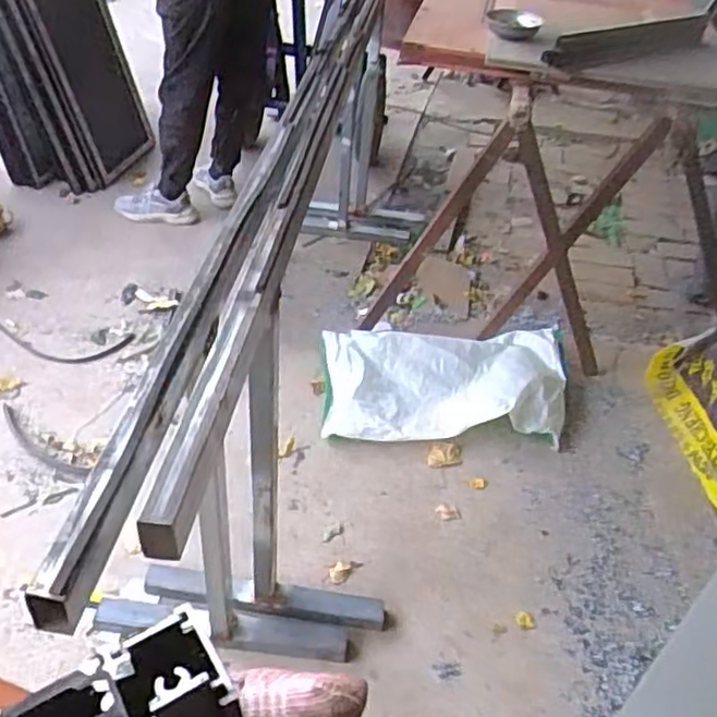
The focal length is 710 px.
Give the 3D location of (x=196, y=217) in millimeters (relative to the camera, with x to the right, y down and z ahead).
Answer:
(-597, -521, 2627)

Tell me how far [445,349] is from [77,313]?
1123 millimetres

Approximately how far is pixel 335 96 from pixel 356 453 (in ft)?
2.835

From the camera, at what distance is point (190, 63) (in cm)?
230.7

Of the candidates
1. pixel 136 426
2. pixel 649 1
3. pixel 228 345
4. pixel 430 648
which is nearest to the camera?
pixel 136 426

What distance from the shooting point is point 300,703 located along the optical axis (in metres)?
0.204

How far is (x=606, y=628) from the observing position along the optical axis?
4.873 ft

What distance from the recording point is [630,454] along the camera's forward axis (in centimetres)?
184.5

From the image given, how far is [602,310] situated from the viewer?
7.921 feet

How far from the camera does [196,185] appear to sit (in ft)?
9.032

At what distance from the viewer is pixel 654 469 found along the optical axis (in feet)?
5.917

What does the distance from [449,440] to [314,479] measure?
0.362 meters

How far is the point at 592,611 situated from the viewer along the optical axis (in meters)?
1.513

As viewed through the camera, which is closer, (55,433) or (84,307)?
(55,433)

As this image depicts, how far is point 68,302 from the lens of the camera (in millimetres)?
2210

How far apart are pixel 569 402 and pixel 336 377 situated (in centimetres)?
64.4

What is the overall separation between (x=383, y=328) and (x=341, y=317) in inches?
8.04

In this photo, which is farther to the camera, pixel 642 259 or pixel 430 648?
pixel 642 259

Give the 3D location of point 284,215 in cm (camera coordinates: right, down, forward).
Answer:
(-10.9, -21.3, 105.7)

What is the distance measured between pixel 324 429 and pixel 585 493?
0.672 metres

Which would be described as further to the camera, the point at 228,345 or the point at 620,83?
the point at 620,83

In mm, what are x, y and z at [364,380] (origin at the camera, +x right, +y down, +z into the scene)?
(16, 61, 1936)

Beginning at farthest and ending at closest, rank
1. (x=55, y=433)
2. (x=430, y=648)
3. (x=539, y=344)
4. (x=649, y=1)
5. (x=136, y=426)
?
(x=649, y=1), (x=539, y=344), (x=55, y=433), (x=430, y=648), (x=136, y=426)
